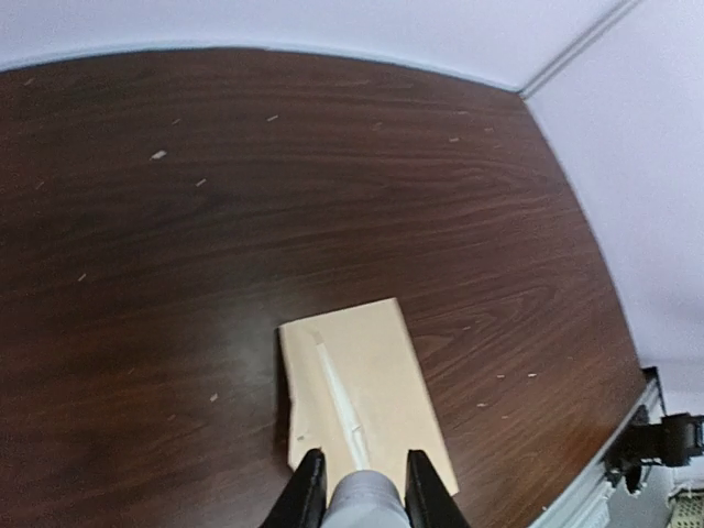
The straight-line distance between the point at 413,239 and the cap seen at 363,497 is 36 centimeters.
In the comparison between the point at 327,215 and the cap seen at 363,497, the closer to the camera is the cap seen at 363,497.
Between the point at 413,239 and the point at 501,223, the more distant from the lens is the point at 501,223.
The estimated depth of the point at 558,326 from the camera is 50 centimeters.
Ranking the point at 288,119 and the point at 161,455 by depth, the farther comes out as the point at 288,119.
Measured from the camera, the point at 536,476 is 39 centimeters away.
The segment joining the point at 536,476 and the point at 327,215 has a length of 41 centimeters.
